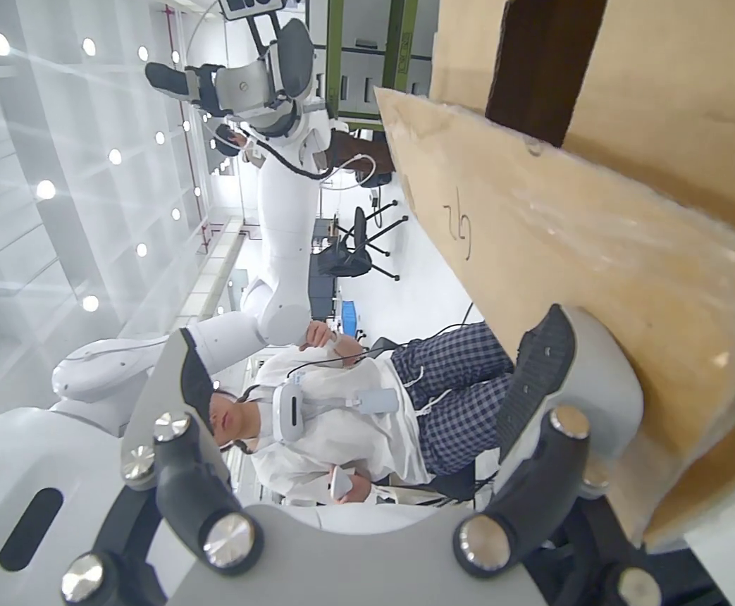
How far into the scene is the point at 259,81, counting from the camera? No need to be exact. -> Approximately 33 cm
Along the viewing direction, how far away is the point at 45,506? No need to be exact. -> Approximately 27 cm
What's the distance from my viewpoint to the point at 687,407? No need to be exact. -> Approximately 7 cm
